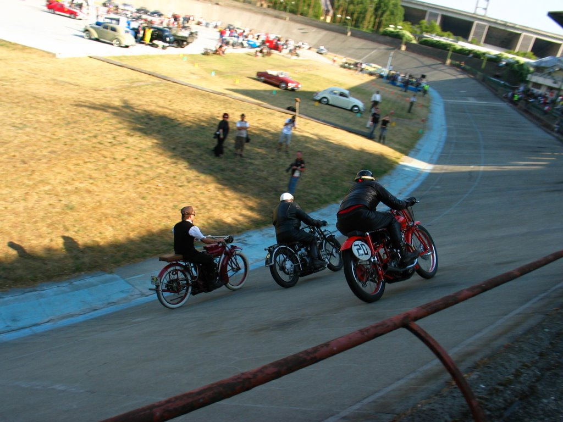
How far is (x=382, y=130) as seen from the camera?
1065 inches

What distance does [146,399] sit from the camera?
445cm

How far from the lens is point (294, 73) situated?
50.6 metres

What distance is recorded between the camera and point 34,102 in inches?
798

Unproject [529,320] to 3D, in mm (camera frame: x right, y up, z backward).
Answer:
(2458, -1086, -4980)

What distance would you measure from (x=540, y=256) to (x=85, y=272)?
28.7 ft

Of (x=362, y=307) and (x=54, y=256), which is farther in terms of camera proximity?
(x=54, y=256)

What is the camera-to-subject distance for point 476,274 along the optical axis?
7.81 meters

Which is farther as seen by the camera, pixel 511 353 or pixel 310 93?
pixel 310 93

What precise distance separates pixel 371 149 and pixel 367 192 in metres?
18.7

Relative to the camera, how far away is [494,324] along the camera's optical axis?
5.06 m

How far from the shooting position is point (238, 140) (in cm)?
1881

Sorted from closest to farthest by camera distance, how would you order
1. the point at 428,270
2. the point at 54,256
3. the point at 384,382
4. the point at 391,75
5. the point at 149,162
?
1. the point at 384,382
2. the point at 428,270
3. the point at 54,256
4. the point at 149,162
5. the point at 391,75

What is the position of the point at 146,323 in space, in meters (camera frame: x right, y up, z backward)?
(-2.11, -1.76, -7.87)

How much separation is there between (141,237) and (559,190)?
52.6ft

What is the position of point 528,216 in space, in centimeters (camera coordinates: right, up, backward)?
(730, -15, -1488)

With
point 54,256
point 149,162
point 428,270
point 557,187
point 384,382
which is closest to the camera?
point 384,382

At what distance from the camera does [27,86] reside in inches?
891

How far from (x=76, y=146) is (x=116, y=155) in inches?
51.0

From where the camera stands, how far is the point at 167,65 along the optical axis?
123 feet

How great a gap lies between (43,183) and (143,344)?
8.60m

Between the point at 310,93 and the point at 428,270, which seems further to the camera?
the point at 310,93

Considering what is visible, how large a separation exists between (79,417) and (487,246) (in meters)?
9.06
